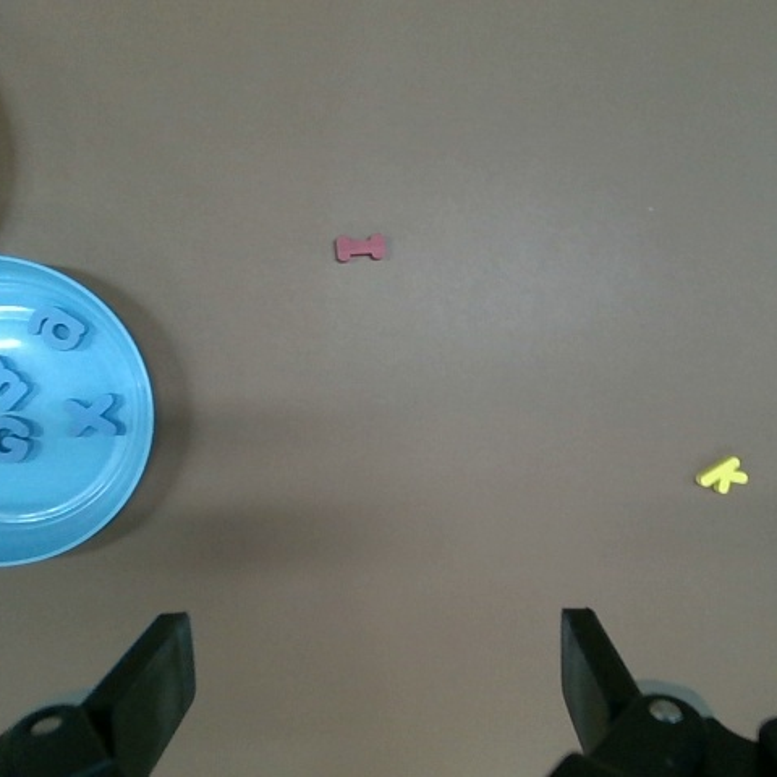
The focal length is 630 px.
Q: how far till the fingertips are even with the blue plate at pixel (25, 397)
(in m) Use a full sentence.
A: The blue plate lies ahead of the gripper tips, along the gripper axis, by 0.253 metres.
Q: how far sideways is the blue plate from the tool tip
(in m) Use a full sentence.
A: For the fingers to line up with the blue plate, the hand should shift 0.247 metres to the left.
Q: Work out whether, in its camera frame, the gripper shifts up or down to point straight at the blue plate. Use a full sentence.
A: In the gripper's camera frame, the direction toward the blue plate is up.
